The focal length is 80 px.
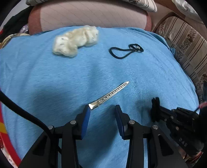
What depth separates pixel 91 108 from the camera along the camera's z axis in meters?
0.119

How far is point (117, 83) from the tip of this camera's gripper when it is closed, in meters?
0.052

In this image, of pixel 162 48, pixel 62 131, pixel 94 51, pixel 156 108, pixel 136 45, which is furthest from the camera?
pixel 162 48

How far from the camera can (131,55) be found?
0.212 m

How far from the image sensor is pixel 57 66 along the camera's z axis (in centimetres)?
14.4

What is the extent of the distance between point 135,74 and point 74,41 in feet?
0.530

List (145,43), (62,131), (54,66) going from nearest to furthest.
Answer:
1. (62,131)
2. (54,66)
3. (145,43)

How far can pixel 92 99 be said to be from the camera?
129 millimetres

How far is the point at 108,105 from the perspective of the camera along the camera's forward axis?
5.07 inches

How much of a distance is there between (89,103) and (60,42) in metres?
0.152

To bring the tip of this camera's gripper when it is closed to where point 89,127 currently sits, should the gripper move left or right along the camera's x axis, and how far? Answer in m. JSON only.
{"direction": "left", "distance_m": 0.021}

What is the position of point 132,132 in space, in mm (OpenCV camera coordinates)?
(28, 45, 65)

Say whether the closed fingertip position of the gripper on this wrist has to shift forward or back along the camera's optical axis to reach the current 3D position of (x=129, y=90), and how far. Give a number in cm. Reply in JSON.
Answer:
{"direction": "forward", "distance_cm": 2.1}

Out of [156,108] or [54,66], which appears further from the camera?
[54,66]

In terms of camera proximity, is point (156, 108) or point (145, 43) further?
point (145, 43)

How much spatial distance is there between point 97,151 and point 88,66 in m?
0.155

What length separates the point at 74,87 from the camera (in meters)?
0.132

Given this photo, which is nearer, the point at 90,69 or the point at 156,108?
the point at 156,108

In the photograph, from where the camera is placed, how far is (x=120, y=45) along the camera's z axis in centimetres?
22.4

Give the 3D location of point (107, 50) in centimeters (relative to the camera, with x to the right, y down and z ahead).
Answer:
(1.1, -9.3, 19.3)

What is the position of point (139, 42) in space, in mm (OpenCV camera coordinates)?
(154, -182, 269)

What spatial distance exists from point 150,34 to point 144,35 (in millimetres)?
110

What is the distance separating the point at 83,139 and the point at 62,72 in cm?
12.7

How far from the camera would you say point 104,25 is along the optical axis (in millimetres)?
328

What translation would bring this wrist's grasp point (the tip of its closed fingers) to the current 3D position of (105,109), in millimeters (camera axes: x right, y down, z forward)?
(5, 2, -6)

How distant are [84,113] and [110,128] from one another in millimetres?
49

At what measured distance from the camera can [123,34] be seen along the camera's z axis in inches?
11.16
